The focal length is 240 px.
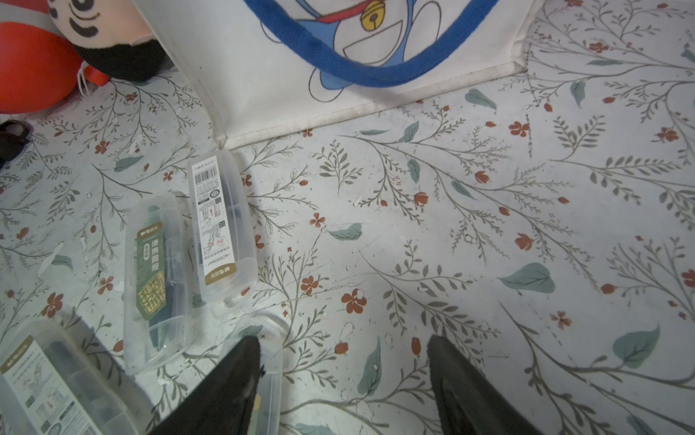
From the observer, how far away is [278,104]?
0.239 m

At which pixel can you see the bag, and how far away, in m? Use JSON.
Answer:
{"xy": [263, 75], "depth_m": 0.216}

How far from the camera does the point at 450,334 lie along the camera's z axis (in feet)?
0.524

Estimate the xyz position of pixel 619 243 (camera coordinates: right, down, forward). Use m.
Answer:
(0.192, 0.020, 0.169)

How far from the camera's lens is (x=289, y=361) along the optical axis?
165mm

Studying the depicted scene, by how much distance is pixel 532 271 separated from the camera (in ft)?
0.554

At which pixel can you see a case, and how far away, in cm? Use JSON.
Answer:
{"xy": [268, 361], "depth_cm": 16.6}

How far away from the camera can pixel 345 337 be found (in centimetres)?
16.7

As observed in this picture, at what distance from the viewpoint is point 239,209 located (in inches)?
7.97

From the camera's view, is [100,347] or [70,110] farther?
[70,110]

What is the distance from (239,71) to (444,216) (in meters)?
0.207

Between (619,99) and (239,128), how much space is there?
0.356 metres

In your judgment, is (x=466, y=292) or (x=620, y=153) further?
(x=620, y=153)

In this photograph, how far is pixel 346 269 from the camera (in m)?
0.186

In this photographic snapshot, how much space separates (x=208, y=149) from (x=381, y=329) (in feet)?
0.776

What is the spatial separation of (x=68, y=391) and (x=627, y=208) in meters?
0.403

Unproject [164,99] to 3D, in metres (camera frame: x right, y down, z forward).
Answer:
(-0.224, -0.131, 0.301)

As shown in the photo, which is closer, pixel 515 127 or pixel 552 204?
pixel 552 204

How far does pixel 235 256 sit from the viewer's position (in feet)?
0.600
